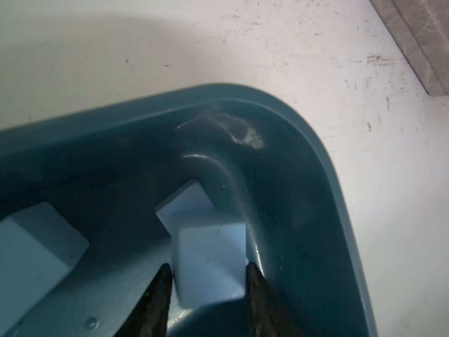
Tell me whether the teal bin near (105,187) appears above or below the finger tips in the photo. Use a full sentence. In the photo, the teal bin near (105,187) is above the finger tips.
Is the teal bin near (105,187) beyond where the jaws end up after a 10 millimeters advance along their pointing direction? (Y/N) Y.
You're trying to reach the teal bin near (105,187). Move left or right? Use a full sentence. The lateral correction needed for the teal bin near (105,187) is to the left.
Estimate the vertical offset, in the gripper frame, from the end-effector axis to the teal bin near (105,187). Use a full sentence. On the wrist cam picture, the teal bin near (105,187) is away from where the fingers aim, vertically, by 31 millimeters up.
